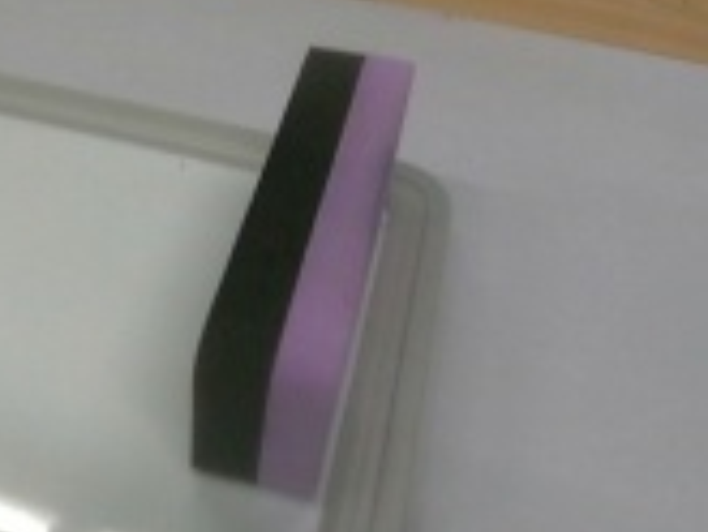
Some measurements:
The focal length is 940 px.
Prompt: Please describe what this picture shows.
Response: The picture shows a black and purple eraser resting near the rounded corner of a white board with a grey frame, which lies on a pale surface.

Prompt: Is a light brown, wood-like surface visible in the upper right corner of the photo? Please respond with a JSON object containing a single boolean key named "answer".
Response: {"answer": true}

Prompt: Quick check: how far is point (216, 268) from the eraser at (302, 268)?
Response: 0.067 m.

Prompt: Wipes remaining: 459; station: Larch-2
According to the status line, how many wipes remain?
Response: 459 wipes

Prompt: From the camera, how far is point (306, 499)?
Response: 0.215 m.

Prompt: At what distance from the camera does the eraser at (302, 268) appear?
Response: 0.194 m.

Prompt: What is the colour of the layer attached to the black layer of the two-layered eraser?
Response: The layer attached to the black one is light purple.

